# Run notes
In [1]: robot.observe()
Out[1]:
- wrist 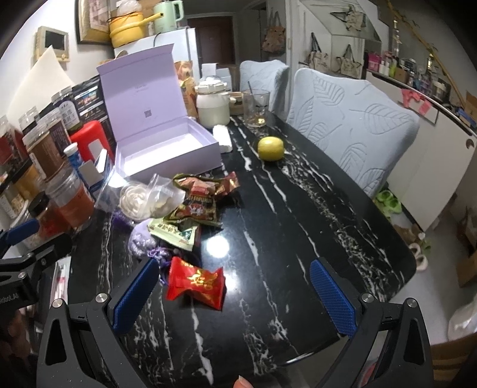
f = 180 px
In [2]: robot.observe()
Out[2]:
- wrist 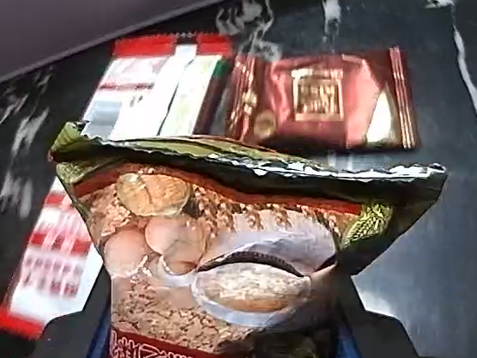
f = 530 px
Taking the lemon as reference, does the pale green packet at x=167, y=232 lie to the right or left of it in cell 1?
left
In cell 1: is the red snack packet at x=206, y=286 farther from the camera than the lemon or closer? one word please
closer
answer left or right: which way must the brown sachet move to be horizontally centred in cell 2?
left
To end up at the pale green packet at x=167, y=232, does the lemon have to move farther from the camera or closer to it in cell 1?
closer
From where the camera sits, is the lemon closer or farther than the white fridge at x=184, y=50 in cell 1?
closer
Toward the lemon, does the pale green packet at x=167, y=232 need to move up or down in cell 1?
up
